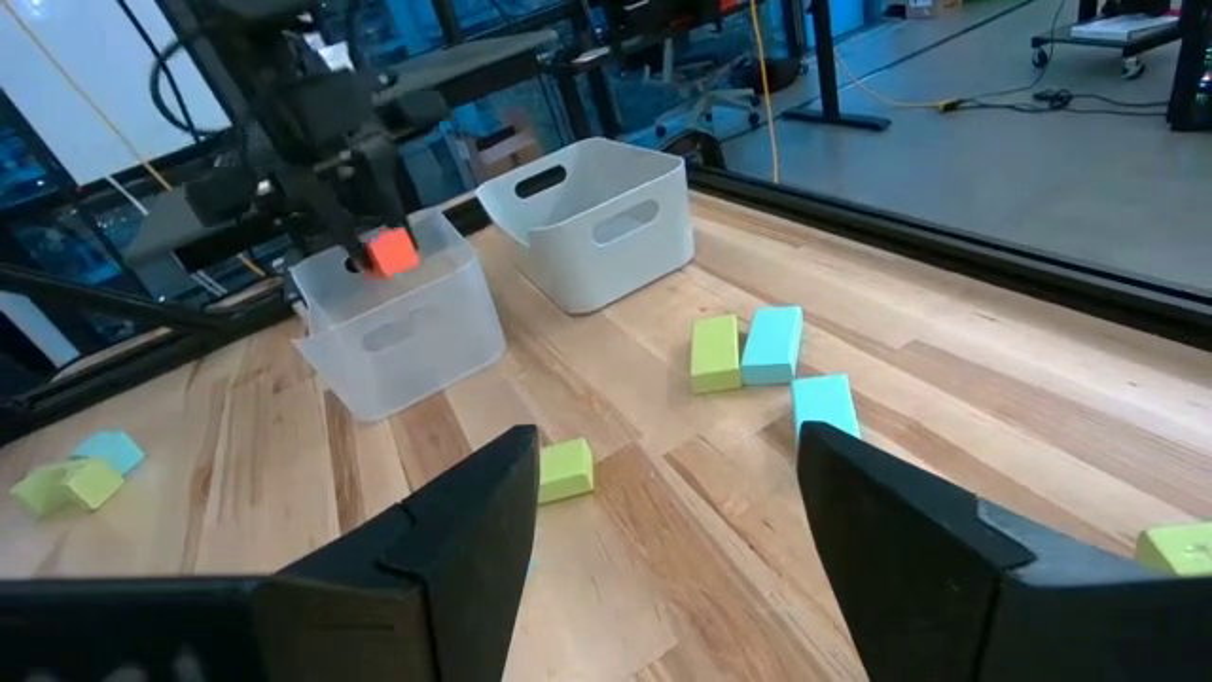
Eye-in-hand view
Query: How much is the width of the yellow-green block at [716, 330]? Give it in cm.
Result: 3 cm
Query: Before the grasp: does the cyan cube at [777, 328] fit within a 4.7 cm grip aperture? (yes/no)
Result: yes
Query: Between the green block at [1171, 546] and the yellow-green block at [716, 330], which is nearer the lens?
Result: the green block
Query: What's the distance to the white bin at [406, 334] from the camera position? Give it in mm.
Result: 429 mm
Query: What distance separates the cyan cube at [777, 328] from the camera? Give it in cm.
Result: 38 cm
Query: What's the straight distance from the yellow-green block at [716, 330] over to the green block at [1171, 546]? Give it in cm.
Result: 24 cm
